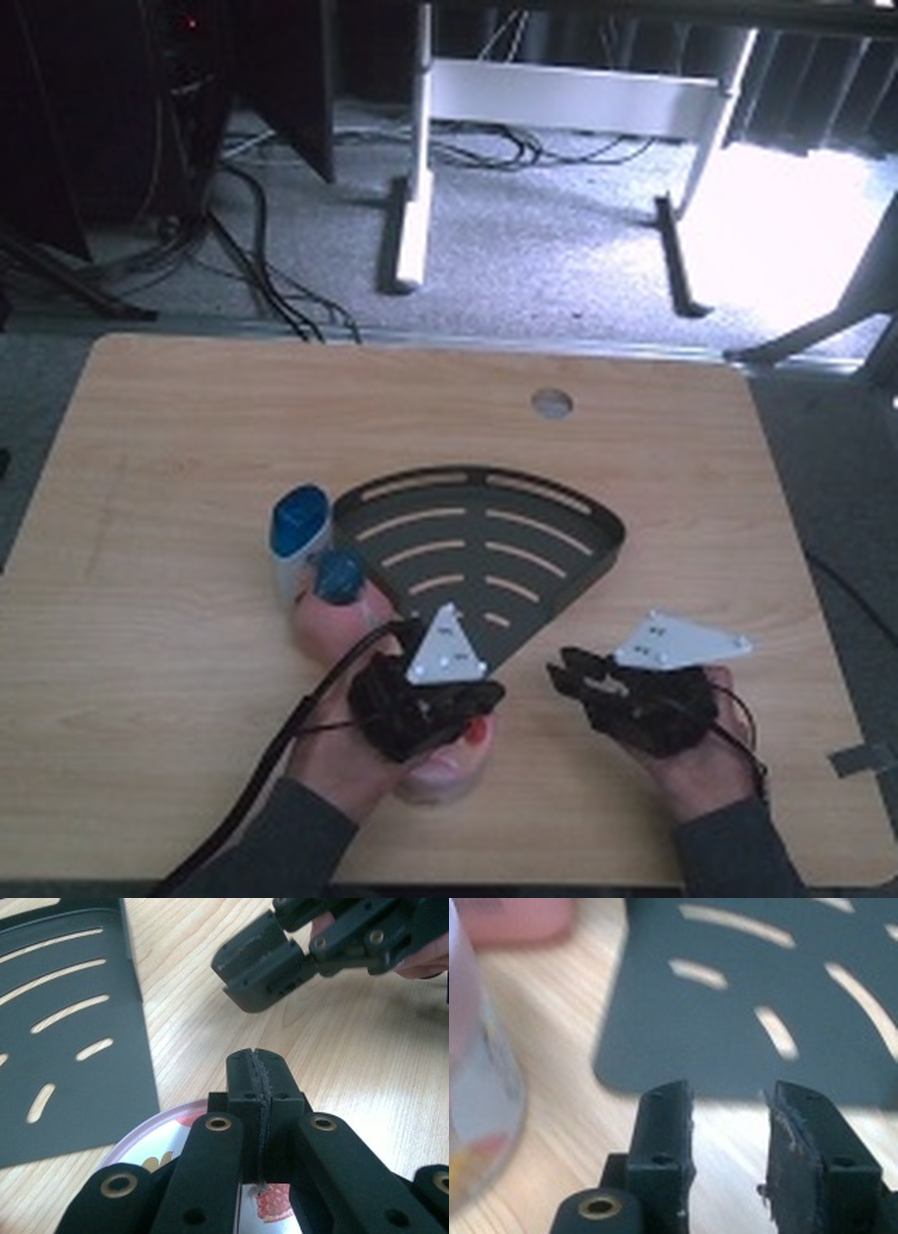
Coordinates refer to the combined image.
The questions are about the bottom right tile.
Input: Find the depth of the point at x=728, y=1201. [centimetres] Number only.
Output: 15.5
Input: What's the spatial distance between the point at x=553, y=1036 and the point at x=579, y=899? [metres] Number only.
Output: 0.093
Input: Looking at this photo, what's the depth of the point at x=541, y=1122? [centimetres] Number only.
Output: 17.7
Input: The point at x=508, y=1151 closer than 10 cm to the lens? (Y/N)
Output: N
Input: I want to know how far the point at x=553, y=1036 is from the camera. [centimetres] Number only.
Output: 20.3
